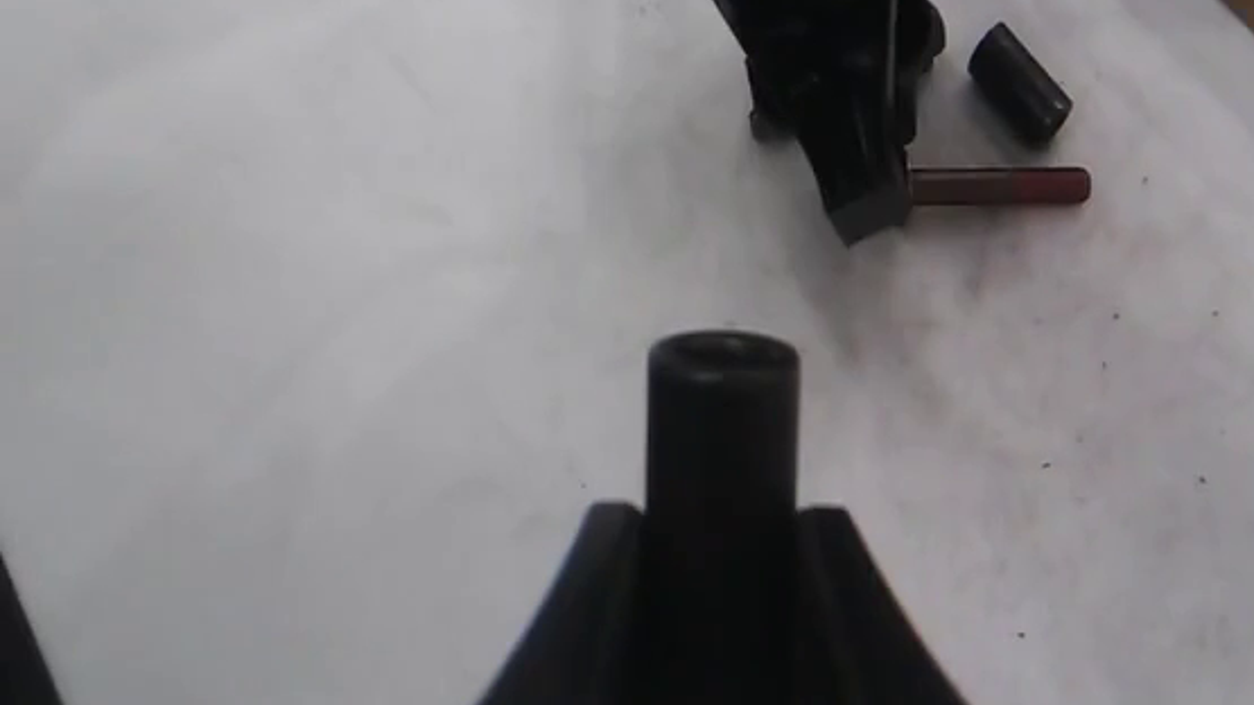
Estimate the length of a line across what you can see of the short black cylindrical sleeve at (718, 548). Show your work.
Actual span ≈ 1.5 cm
Edges: (641, 545), (797, 552)
Span in the image = √((797 − 641)² + (552 − 545)²) = 156 px
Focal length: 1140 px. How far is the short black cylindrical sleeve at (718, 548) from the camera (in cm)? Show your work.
Distance = focal length × actual span ÷ span in the image = 1140 × 1.5 ÷ 156 = 11.0 cm
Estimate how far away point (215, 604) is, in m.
0.305
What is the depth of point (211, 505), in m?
0.315
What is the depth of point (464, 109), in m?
0.368
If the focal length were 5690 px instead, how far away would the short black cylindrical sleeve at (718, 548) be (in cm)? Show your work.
Distance = focal length × actual span ÷ span in the image = 5690 × 1.5 ÷ 156 = 54.7 cm
